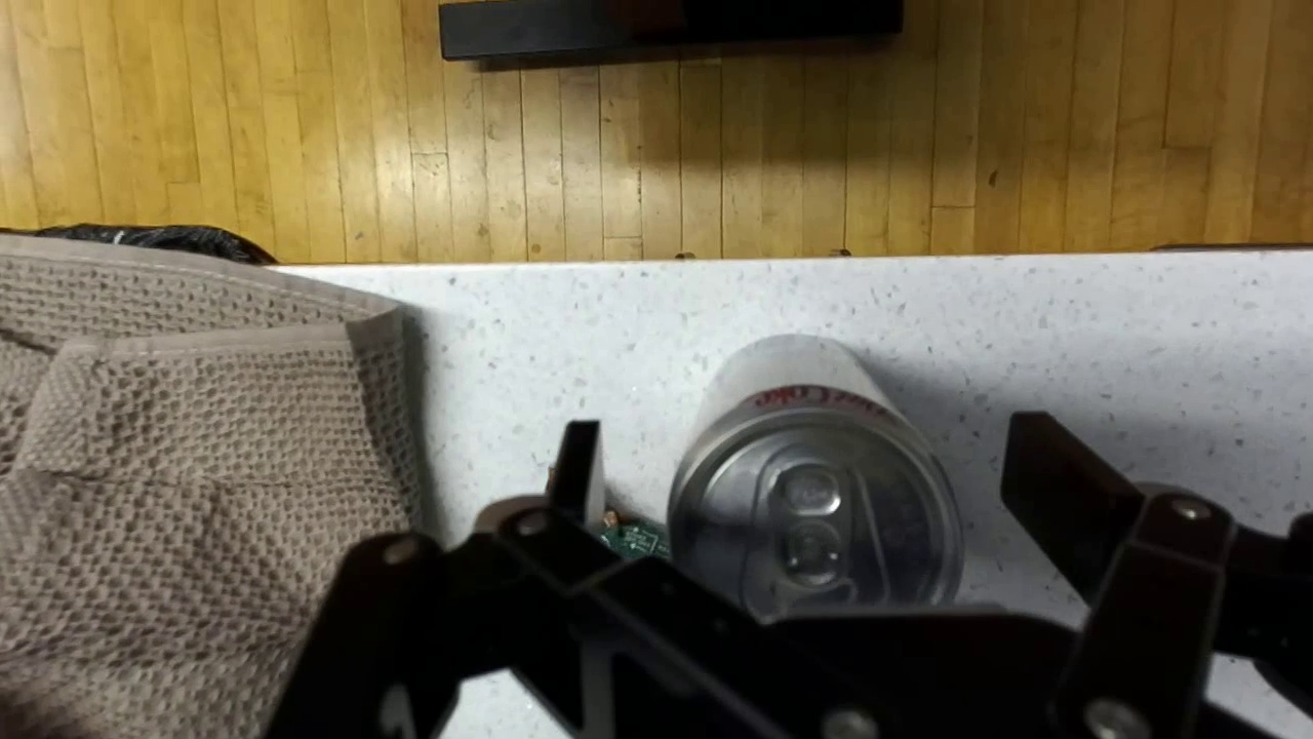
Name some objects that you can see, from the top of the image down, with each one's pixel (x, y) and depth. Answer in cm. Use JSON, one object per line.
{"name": "beige waffle towel", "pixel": [192, 449], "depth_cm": 25.8}
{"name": "silver soda can", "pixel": [799, 487], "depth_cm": 14.2}

